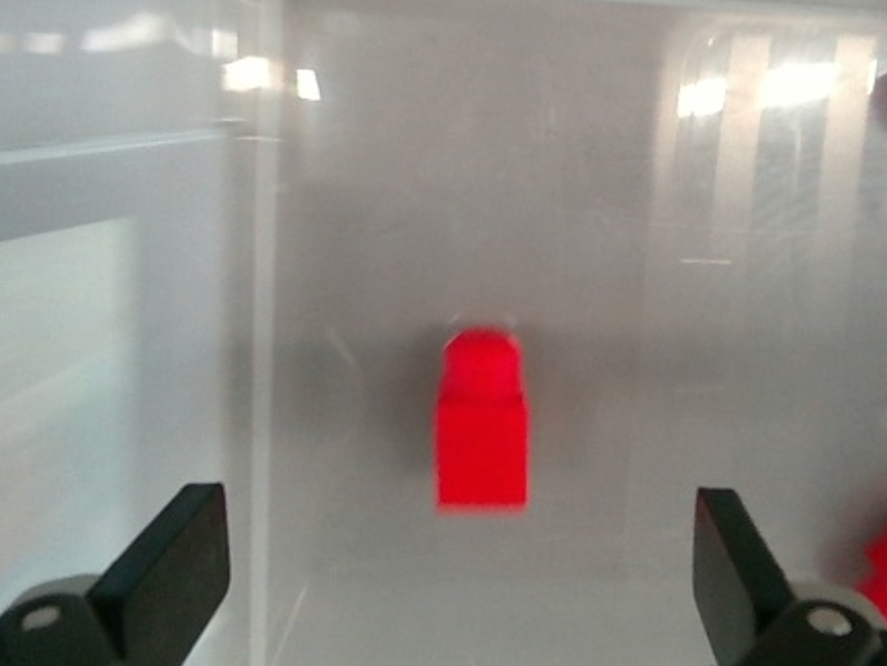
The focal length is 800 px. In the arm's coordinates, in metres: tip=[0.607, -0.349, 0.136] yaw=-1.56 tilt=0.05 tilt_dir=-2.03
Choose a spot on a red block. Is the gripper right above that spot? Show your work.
Red block: pixel (484, 421)
Going straight down, the gripper lands at: (467, 384)
Gap right in the picture ≈ 0.006 m
Gap up in the picture ≈ -0.010 m
Picture right, in the arm's axes = (cos(yaw), sin(yaw)) = (cos(-1.56), sin(-1.56)) = (0.011, -1.000)
Picture up, in the arm's axes = (-sin(yaw), cos(yaw)) = (1.000, 0.011)
Move = gap right × picture right + gap up × picture up = 0.006 × (0.011, -1.000) + (-0.010) × (1.000, 0.011) = (-0.010, -0.006) m
Target = tip + move = (0.607, -0.349) + (-0.010, -0.006) = (0.597, -0.355) m
Length of the move = √((-0.010)² + (-0.006)²) = 0.012 m
Lined up (within 0.02 m)? 0.012 < 0.02, so yes
